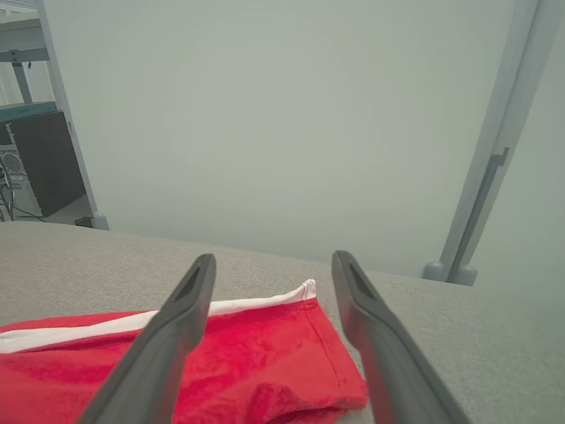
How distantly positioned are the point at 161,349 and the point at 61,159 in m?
1.861

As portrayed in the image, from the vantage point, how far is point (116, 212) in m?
0.853

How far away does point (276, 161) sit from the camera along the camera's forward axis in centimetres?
67.0

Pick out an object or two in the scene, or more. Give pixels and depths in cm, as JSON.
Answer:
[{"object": "garment", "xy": [258, 354], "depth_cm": 24.8}]

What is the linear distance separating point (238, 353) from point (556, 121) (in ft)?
2.133

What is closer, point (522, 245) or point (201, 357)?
point (201, 357)

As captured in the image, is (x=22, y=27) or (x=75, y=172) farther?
(x=75, y=172)

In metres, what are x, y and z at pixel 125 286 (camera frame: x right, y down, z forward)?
(-0.193, 0.091, 0.339)

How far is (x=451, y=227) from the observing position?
63.5 cm

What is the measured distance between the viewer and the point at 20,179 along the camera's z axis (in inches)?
50.32

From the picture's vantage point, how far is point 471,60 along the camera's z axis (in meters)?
0.520

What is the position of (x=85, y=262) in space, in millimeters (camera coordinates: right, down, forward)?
(-276, 71, 386)

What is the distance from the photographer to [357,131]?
1.989 ft

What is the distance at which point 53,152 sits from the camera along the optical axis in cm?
143.8

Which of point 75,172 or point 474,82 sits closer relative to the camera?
point 474,82

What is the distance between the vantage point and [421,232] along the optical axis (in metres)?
0.654

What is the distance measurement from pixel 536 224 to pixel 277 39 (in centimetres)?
63.0

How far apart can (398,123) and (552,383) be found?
18.34 inches
